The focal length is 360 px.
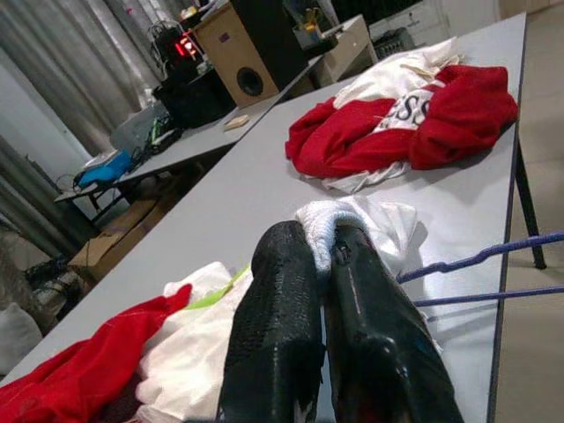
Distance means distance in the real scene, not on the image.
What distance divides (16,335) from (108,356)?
41.05 inches

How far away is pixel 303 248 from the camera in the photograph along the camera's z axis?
0.250 feet

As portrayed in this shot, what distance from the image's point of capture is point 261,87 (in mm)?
1276

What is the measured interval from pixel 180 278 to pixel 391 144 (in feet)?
1.25

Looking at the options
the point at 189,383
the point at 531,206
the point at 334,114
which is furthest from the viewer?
the point at 531,206

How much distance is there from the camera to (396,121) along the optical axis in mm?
505

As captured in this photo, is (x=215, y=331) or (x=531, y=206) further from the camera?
(x=531, y=206)

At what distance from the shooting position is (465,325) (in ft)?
0.93

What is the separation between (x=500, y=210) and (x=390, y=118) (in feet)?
0.71

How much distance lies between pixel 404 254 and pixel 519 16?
71.5 cm

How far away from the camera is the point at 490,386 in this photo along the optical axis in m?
0.24

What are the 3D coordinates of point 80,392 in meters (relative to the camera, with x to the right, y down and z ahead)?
(-0.154, 0.136, 0.269)

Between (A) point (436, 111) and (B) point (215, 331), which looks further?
(A) point (436, 111)

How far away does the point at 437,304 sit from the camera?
12.12 inches

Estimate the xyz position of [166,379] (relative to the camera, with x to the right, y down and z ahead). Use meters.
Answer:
(-0.106, 0.151, 0.323)

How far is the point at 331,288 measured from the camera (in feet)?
0.23

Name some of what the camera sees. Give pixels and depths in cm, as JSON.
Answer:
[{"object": "white garment", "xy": [315, 222], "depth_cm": 8.4}]

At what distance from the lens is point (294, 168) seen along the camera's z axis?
69.1cm
